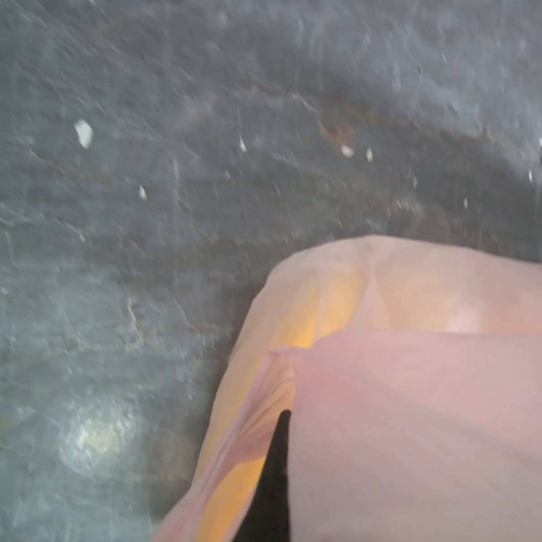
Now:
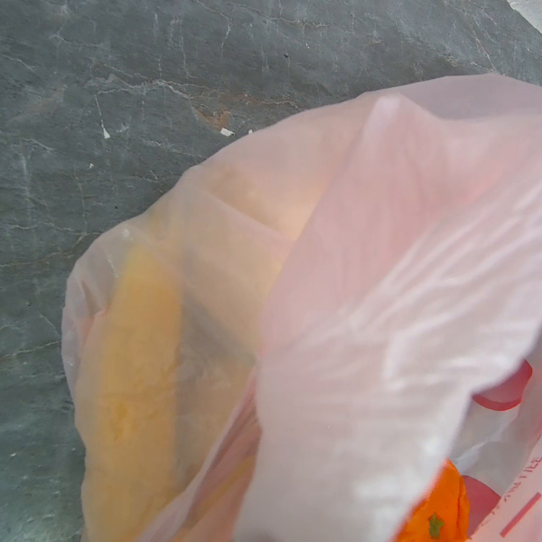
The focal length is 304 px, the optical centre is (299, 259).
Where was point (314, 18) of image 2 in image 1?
[458, 25]
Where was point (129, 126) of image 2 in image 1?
[262, 139]
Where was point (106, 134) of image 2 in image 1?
[243, 146]
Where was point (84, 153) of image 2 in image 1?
[223, 163]
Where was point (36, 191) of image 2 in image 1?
[182, 194]
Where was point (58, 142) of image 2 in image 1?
[204, 150]
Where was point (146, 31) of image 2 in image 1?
[289, 41]
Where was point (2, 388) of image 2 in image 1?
[144, 355]
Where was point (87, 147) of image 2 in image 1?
[225, 157]
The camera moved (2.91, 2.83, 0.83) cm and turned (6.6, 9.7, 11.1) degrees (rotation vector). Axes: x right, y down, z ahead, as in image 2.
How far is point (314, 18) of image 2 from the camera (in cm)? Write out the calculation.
Same point in image 1: (458, 25)
Lens distortion: small, but non-square pixels can throw off triangulation
Depth by eye ≈ 21.0 cm
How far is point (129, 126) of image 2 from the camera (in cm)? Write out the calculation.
Same point in image 1: (262, 139)
Lens distortion: small, but non-square pixels can throw off triangulation
Depth by eye ≈ 15.1 cm
